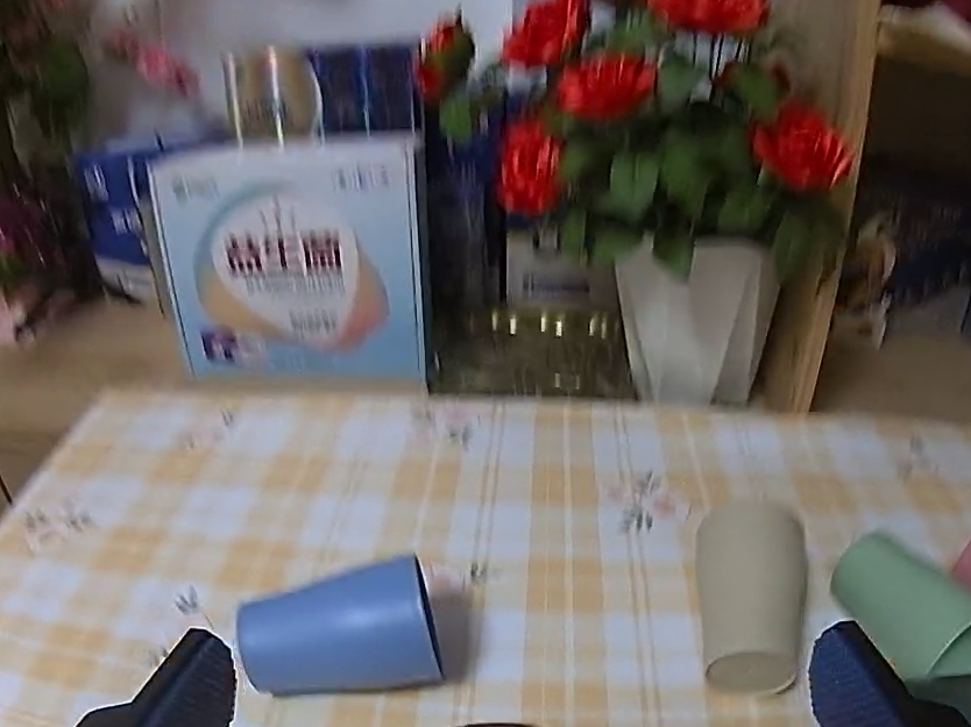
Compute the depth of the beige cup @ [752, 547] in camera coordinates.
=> Approximately 39.9 cm.
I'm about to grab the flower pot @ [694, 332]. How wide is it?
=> Approximately 13.4 cm.
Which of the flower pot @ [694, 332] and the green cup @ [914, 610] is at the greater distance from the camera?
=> The flower pot.
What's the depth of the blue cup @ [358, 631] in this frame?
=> Approximately 35.2 cm.
